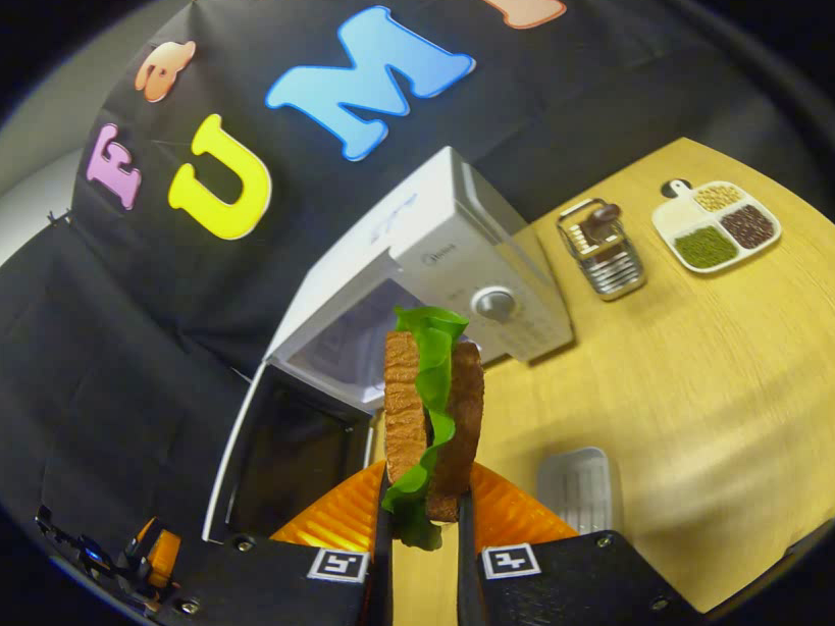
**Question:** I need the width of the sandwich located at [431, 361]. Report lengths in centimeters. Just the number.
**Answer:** 3.5

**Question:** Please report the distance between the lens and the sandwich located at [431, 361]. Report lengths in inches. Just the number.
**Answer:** 4.3

